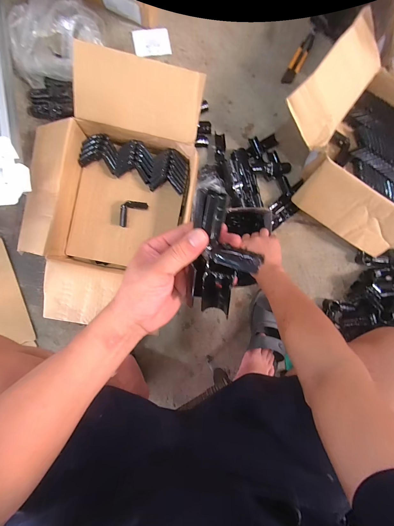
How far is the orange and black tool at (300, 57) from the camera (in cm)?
71.4
